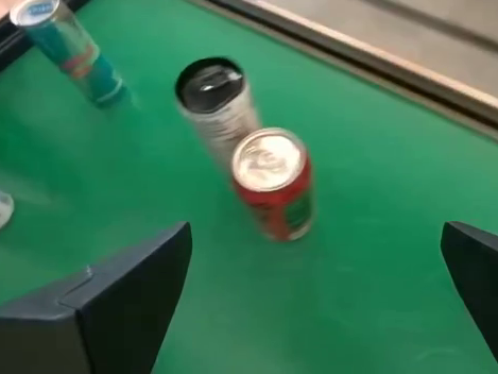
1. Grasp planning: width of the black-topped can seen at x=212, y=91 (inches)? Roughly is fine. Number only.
3
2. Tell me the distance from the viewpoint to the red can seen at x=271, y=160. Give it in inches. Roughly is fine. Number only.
10
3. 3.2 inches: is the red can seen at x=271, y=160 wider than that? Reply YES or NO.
NO
